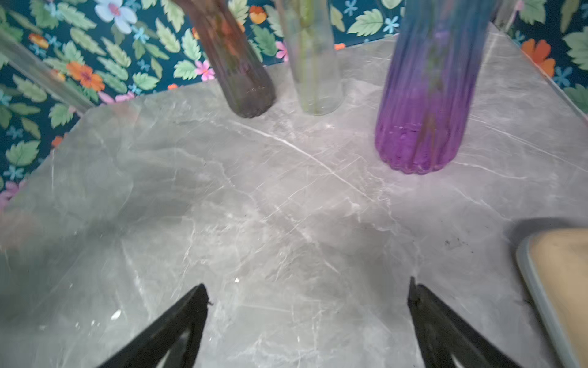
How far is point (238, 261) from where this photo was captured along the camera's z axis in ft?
0.902

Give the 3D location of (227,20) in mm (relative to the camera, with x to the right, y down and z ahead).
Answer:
(-126, -231, 321)

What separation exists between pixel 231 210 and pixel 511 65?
507mm

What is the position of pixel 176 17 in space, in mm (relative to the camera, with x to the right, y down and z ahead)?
(-315, -358, 491)

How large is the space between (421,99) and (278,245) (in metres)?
0.228

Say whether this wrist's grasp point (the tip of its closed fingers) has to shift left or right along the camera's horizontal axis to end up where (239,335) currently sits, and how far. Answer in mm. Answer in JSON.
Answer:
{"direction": "left", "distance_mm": 76}

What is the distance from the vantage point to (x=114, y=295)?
0.294m

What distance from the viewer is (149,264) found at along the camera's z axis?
1.005 ft

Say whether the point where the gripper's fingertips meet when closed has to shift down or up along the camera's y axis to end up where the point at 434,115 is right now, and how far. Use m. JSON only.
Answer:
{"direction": "up", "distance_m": 0.110}

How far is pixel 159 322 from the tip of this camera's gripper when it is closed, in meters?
0.055

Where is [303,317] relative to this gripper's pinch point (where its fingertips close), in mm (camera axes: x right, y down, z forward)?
(-3, 92, 130)

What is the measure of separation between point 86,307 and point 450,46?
1.729 ft

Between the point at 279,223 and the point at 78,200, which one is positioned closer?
the point at 279,223

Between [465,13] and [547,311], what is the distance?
8.94 inches

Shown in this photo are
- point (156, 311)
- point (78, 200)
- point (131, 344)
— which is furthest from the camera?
point (78, 200)

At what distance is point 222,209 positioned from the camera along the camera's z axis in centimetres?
32.7

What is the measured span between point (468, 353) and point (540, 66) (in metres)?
0.552

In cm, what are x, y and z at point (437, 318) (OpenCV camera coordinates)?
(4.6, 4.7, 7.4)

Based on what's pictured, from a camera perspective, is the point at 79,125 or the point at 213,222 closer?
the point at 213,222

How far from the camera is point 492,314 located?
189 mm

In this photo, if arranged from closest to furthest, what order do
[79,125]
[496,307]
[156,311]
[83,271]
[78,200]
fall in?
[496,307], [156,311], [83,271], [78,200], [79,125]

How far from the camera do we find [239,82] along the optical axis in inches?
14.68

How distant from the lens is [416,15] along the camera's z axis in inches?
6.52

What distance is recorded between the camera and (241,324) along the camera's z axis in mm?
235

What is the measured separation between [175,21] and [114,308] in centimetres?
56.7

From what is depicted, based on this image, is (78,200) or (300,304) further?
(78,200)

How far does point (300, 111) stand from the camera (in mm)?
406
